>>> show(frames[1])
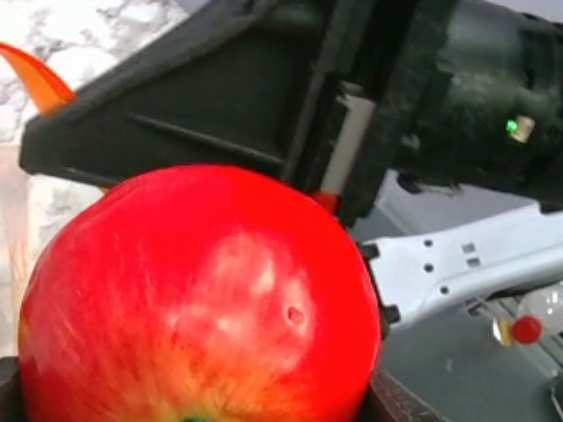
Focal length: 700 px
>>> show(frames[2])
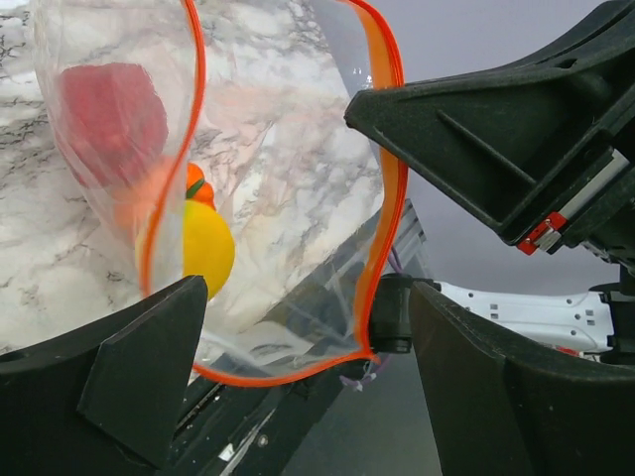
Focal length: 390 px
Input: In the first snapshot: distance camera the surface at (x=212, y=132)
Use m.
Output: 0.212 metres.
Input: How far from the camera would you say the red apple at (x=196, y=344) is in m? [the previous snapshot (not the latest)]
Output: 0.113 metres.
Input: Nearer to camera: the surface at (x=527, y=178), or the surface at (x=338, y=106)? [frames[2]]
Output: The surface at (x=527, y=178).
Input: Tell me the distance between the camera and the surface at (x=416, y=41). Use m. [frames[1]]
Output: 0.188 metres.
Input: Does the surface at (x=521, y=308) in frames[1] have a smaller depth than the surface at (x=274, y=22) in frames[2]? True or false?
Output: False.
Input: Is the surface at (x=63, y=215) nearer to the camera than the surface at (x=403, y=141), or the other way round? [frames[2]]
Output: The surface at (x=403, y=141).
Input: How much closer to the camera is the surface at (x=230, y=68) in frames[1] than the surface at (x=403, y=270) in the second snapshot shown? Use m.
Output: 0.482 metres.
